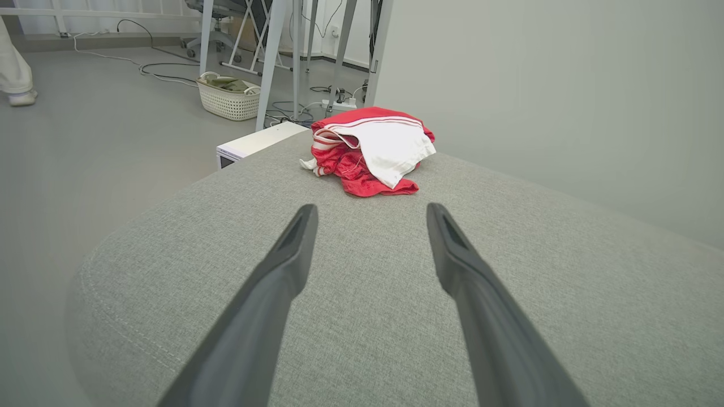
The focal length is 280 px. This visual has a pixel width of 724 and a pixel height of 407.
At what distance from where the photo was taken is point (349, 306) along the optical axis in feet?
0.748

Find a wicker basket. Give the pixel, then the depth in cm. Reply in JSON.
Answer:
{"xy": [229, 98], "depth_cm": 127.8}

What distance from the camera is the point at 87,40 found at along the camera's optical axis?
1958 mm

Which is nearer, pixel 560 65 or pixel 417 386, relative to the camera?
pixel 417 386

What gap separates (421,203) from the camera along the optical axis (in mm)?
353

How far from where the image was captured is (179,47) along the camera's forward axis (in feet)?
8.162

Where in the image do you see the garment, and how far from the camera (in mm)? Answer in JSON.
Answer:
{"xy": [370, 149], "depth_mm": 354}

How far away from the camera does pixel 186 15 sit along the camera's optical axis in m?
2.456

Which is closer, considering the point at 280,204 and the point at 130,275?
the point at 130,275

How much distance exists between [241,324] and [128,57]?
2876mm

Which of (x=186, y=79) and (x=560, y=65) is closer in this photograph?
(x=560, y=65)

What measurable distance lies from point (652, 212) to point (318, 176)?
2.512 feet

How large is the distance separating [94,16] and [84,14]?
0.063 meters

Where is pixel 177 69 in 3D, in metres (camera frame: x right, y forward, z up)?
(-1.306, 1.951, 0.892)

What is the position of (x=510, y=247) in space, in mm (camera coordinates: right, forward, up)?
(168, 306, -61)

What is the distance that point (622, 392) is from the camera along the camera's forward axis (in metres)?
0.194

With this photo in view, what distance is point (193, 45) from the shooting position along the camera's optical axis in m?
2.216

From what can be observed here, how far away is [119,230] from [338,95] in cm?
178.7

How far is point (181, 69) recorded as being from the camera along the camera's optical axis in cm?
196.5
